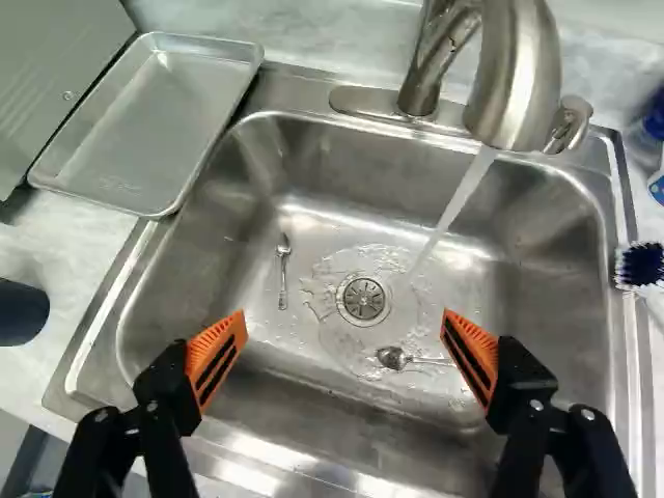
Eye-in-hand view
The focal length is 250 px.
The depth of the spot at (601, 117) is 35.3 centimetres.
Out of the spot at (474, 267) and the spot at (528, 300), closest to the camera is the spot at (528, 300).
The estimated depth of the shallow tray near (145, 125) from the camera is 36.3 centimetres.
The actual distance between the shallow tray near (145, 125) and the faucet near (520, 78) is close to 46.6 centimetres.
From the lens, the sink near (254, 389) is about 39.6 centimetres away.
